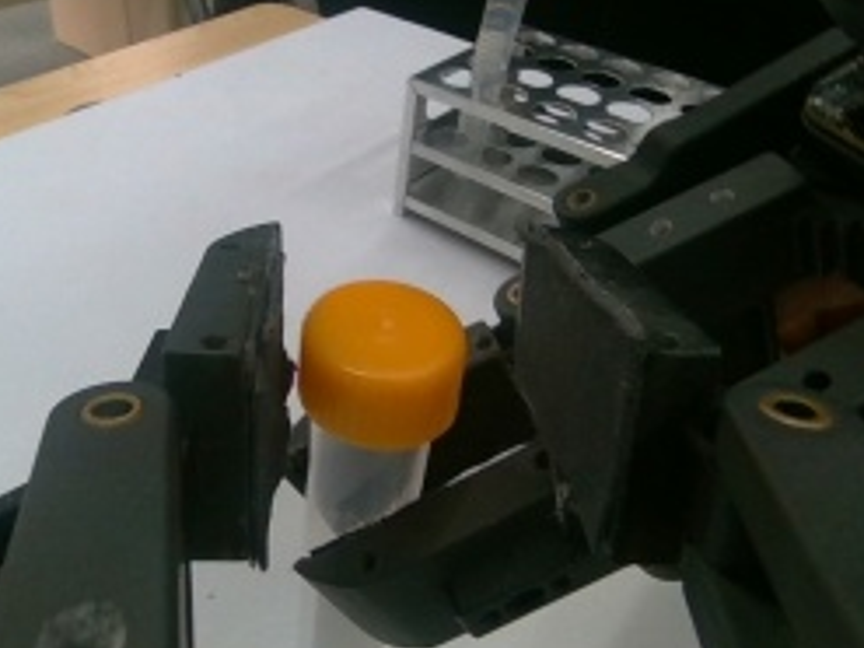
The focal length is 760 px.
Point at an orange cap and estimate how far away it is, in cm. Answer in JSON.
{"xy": [383, 362], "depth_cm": 9.3}
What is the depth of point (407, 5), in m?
1.33
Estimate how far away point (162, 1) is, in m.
1.77
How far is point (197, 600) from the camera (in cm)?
21.9
